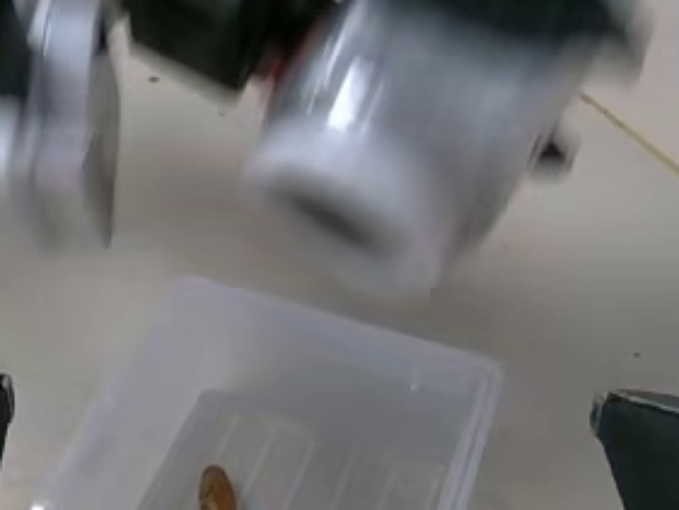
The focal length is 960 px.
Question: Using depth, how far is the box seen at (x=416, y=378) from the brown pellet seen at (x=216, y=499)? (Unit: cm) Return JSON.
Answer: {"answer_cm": 7.6}

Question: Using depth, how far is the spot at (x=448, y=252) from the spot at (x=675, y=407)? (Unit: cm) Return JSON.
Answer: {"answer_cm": 11.9}

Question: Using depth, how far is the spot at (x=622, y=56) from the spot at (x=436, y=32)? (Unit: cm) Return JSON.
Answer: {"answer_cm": 4.5}

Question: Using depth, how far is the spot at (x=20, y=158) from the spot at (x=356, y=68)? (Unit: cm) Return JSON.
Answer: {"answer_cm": 7.2}

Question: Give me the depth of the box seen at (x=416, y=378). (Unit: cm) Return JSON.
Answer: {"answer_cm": 30.5}

